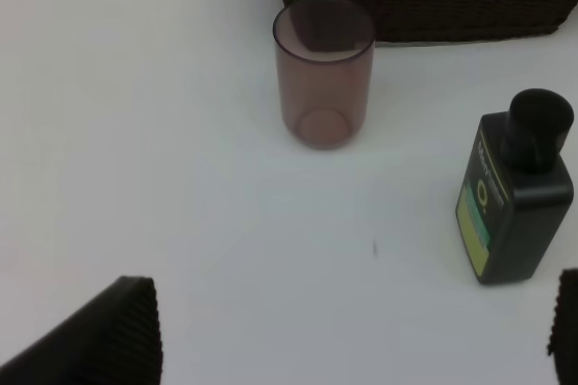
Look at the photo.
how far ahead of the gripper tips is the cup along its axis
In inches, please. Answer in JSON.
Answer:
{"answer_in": 11.3}
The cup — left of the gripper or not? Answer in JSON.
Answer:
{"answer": true}
